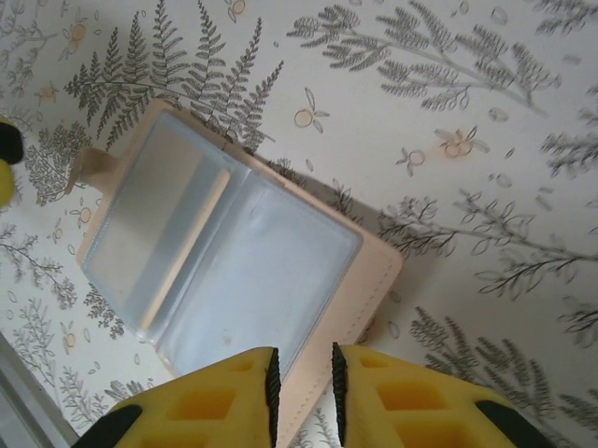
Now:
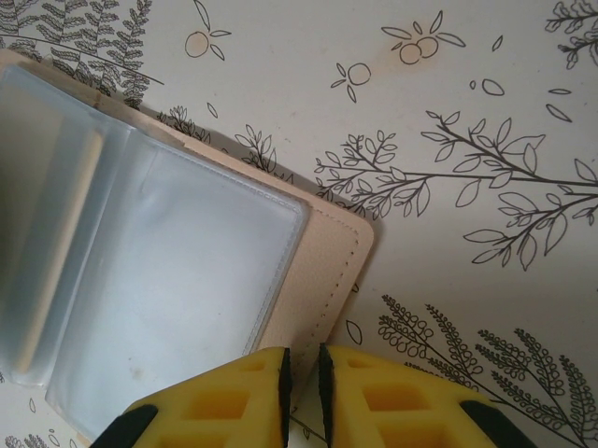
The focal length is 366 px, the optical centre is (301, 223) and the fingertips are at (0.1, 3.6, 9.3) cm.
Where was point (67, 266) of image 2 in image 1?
[189, 258]
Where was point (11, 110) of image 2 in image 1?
[161, 144]
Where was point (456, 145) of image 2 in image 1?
[476, 214]
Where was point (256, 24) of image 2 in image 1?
[348, 113]
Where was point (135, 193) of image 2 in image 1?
[247, 215]
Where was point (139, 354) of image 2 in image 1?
[231, 327]
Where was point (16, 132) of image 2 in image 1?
[163, 160]
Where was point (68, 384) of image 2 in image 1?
[177, 342]
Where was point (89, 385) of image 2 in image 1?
[194, 345]
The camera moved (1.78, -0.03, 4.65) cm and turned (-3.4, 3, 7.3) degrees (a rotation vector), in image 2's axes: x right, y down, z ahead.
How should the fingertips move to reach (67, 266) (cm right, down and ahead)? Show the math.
Same point in image 1: (189, 258)
Lens distortion: small
With the camera's turn undone = (189, 258) rotated by (3.4, -3, -7.3) degrees = (172, 252)
Shift in x = 172 − 67 = 105 px
Pixels from centre = 172 − 301 = -129 px
Depth = (focal length × move right − pixels from centre × move ahead) / shift = (366 × 1.78 − (-129) × 4.65) / 105 = (651.48 − (-599.85)) / 105 = 1251.33 / 105 = 11.9 cm
Right of the camera = (x − centre x) × depth / focal length = (67 − 301) × 11.9 / 366 = -7.6 cm
Down from the camera = (y − centre y) × depth / focal length = (266 − 223) × 11.9 / 366 = 1.4 cm
Offset = (right, down, depth) − fingertips = (-7.6, 1.4, 11.9) − (0.1, 3.6, 9.3) = (-7.7, -2.2, 2.6) cm
Between the fingers? no
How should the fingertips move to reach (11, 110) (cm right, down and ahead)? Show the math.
Same point in image 1: (161, 144)
Lens distortion: small
With the camera's turn undone = (161, 144) rotated by (3.4, -3, -7.3) degrees = (126, 139)
Shift in x = 126 − 11 = 115 px
Pixels from centre = 126 − 301 = -175 px
Depth = (focal length × move right − pixels from centre × move ahead) / shift = (366 × 1.78 − (-175) × 4.65) / 115 = (651.48 − (-813.75)) / 115 = 1465.23 / 115 = 12.7 cm
Right of the camera ≈ -10.2 cm
Down from the camera ≈ -4.0 cm
Offset = (right, down, depth) − fingertips = (-10.2, -4.0, 12.7) − (0.1, 3.6, 9.3) = (-10.3, -7.6, 3.4) cm
Between the fingers? no
